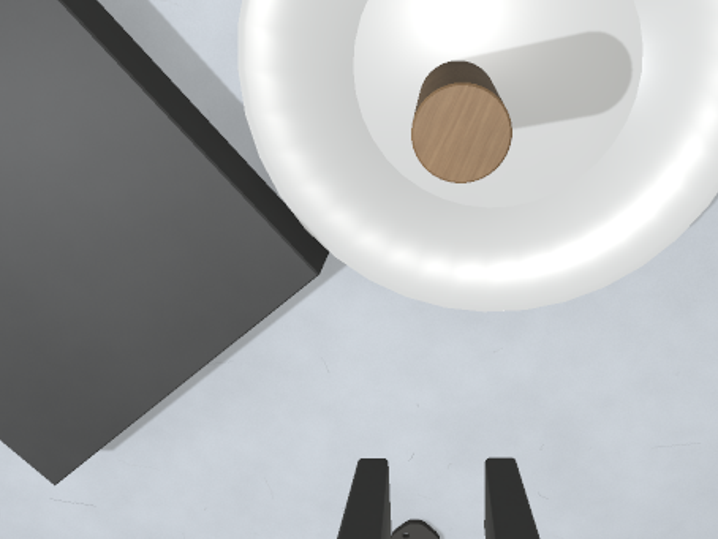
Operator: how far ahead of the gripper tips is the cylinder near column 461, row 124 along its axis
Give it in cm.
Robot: 11.2
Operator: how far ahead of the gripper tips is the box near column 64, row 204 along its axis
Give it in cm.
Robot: 16.4
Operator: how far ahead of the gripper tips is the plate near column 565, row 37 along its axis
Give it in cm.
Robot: 18.2
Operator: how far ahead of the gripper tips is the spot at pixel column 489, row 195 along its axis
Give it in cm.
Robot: 18.5
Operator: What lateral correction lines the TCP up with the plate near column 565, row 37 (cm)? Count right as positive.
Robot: 5.0
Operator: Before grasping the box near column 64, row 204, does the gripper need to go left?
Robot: yes
